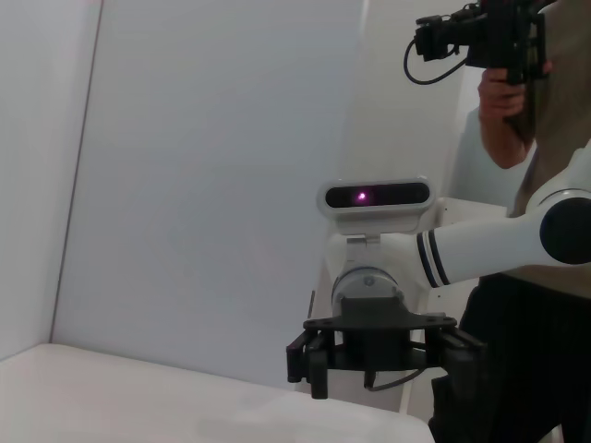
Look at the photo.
Q: The surface at (85, 405) to the surface at (409, 140), how far in centimeters? No need to be exact.
A: 185cm.
Q: How far away from the viewer does the surface at (407, 137) sit in centimeters? No need to be exact.
A: 228cm.
Q: Range to the surface at (85, 405) in centimeters? No need to be exact.
A: 67cm.
